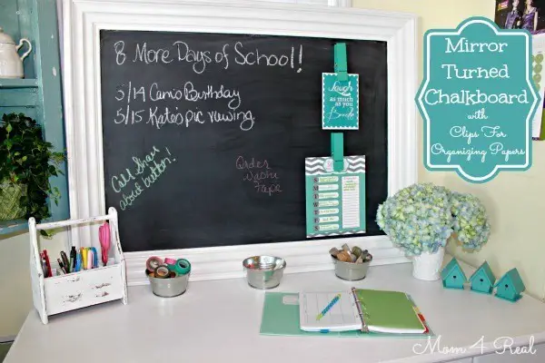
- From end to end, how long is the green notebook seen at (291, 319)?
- 42cm
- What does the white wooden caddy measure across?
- 25cm
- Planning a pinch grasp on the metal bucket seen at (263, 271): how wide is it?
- 10cm
